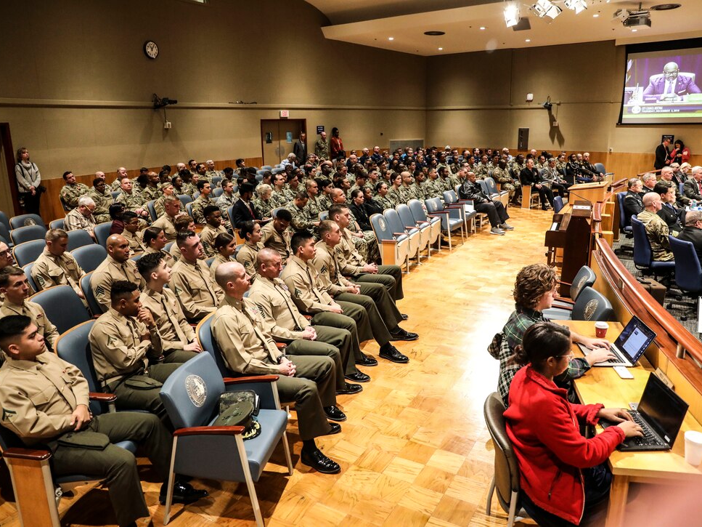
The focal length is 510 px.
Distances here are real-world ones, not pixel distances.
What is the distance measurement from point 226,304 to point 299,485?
119 cm

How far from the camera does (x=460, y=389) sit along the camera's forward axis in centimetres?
394

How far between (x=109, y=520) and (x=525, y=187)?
11370 mm

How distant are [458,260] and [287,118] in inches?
314

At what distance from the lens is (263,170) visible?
10647mm

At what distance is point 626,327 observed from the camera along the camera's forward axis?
112 inches

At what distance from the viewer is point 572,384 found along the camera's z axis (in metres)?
2.67

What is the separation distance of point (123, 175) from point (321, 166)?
351 centimetres

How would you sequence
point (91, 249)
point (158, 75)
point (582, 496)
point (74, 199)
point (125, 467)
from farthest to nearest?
point (158, 75) > point (74, 199) > point (91, 249) > point (125, 467) > point (582, 496)

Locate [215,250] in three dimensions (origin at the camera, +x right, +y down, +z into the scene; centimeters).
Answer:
(-133, -13, 498)

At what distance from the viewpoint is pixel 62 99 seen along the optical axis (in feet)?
29.2

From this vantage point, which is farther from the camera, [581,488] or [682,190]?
[682,190]

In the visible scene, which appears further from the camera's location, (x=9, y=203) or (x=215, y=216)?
(x=9, y=203)

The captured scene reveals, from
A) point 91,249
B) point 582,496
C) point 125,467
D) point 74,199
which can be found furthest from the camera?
point 74,199

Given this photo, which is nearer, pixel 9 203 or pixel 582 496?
pixel 582 496

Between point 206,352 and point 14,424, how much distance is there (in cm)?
92

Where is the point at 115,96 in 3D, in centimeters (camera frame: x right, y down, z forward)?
(-447, -316, 970)

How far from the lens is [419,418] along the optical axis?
357 centimetres

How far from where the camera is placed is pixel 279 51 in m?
13.1

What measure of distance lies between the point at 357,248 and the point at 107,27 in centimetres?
682

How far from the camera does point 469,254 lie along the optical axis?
311 inches

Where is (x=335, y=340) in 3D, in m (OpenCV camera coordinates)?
(-0.11, 0.56, 3.73)

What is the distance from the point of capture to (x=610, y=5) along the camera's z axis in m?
10.4
